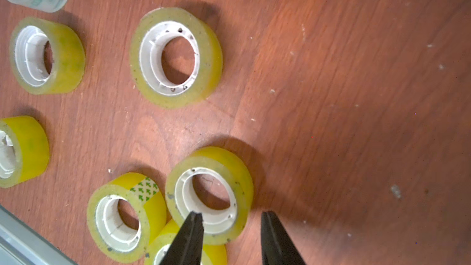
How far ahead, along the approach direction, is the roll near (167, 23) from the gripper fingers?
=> Counting only the direction the gripper points, the roll near (167, 23) is ahead of the jaw tips by 5.0 cm.
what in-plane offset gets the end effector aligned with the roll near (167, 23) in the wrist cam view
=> Lining up the fingers on the roll near (167, 23) means moving them 3.6 cm to the left and 7.6 cm up.
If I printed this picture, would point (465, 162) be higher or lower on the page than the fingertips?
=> In the picture, point (465, 162) appears higher than the fingertips.
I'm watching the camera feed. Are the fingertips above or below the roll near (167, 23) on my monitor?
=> In the frame, the fingertips are below the roll near (167, 23).
